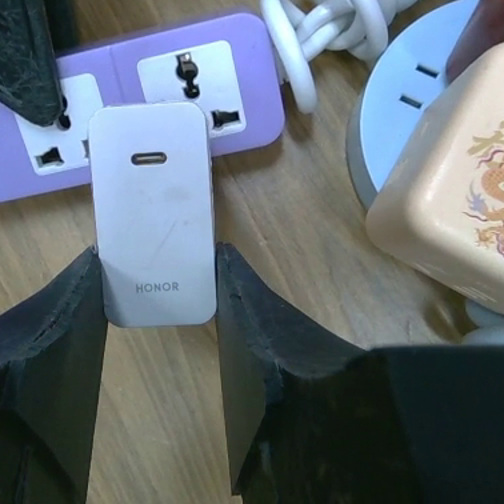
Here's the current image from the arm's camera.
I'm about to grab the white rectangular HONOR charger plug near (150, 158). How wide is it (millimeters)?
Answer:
about 29 mm
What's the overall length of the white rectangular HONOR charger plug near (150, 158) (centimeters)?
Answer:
about 5.7 cm
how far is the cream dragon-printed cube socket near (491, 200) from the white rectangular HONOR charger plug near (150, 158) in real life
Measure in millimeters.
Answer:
about 79 mm
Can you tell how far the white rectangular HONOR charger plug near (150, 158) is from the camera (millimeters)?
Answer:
about 130 mm
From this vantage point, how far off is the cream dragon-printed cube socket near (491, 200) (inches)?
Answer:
about 4.6 in
